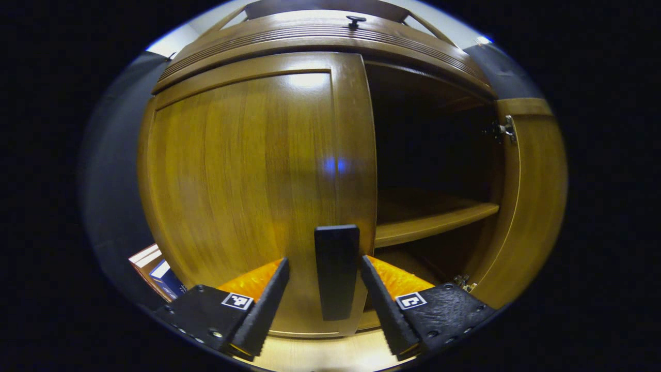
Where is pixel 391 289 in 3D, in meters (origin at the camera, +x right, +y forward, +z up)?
(0.037, 0.076, -0.069)

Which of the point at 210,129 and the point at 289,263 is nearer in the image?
the point at 210,129

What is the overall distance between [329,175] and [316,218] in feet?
0.13

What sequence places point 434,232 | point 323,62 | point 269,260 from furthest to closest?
point 434,232, point 269,260, point 323,62

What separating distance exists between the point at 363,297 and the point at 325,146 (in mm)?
184

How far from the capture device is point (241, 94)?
0.340 ft

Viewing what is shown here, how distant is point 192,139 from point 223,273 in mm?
161

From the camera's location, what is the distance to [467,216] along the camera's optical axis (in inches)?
6.68

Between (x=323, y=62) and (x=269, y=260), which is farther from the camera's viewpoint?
(x=269, y=260)

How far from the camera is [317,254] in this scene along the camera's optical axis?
12.5 cm

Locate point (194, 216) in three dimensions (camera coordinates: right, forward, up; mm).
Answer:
(-132, 120, -32)

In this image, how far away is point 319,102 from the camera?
0.373 feet

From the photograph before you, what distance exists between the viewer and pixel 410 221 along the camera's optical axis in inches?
7.47

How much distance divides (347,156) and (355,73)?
0.284 ft

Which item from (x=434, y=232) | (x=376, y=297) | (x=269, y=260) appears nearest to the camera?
(x=376, y=297)

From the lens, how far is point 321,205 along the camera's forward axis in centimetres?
12.9

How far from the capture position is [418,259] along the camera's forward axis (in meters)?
0.45

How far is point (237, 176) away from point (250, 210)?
33 millimetres

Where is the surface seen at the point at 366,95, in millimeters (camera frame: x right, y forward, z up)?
(31, 115, 87)

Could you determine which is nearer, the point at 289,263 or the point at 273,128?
the point at 273,128

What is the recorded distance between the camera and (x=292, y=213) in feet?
0.42

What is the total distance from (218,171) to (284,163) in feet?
0.19

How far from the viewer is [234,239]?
0.420 feet
